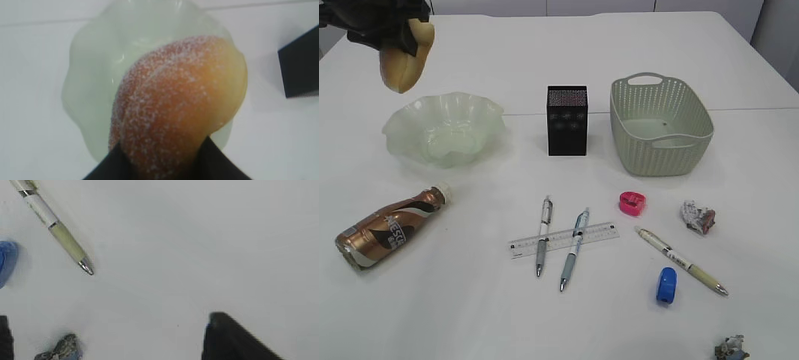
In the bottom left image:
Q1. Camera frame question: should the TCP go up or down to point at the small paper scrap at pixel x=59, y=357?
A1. Down

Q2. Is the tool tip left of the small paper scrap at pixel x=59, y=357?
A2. No

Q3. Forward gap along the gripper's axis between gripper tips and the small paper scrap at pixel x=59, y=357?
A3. Approximately 17.2cm

